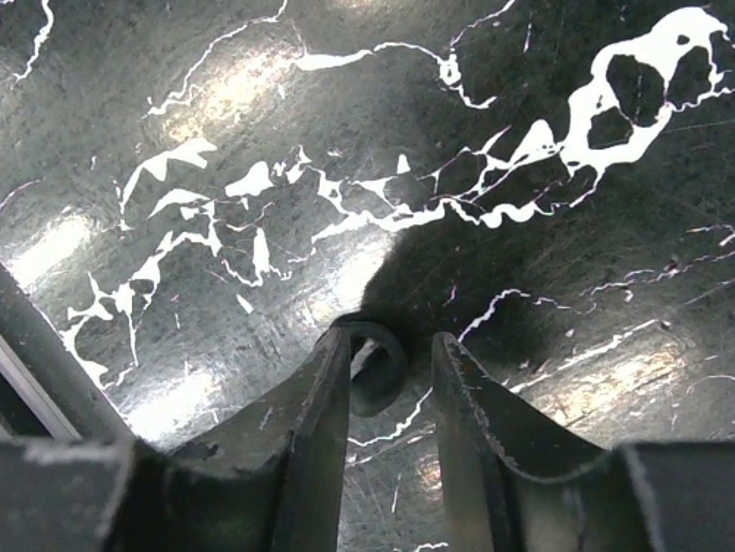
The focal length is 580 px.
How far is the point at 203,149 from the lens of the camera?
159mm

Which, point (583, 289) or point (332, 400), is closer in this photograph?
point (332, 400)

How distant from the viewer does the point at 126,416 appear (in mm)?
193

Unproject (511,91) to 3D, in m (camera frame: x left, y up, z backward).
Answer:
(-0.034, 0.044, -0.135)

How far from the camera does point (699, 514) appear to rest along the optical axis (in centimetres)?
3.1

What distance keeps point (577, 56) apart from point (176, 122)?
105 mm

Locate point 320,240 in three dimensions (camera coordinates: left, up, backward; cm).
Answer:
(1.3, 1.0, -15.8)

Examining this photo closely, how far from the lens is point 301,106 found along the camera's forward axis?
0.488 ft

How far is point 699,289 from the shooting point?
138 mm

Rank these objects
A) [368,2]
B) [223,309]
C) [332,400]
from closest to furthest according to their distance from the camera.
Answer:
[332,400] < [368,2] < [223,309]

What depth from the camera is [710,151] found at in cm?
12.8

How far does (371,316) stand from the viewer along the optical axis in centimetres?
16.1

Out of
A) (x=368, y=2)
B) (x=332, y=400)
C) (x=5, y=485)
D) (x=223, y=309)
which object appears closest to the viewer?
(x=5, y=485)

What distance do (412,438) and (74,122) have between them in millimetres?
134

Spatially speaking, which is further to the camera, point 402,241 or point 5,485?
point 402,241

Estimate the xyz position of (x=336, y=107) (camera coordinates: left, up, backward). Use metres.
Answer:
(0.008, 0.043, -0.147)

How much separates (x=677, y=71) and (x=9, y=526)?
0.142m

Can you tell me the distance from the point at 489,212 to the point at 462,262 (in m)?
0.015

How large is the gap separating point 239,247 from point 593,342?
10.0 cm

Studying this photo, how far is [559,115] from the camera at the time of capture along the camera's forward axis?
134 millimetres

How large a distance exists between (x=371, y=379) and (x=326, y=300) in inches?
1.03

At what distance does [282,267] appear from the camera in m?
0.164

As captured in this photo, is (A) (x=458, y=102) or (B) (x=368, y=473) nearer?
(A) (x=458, y=102)
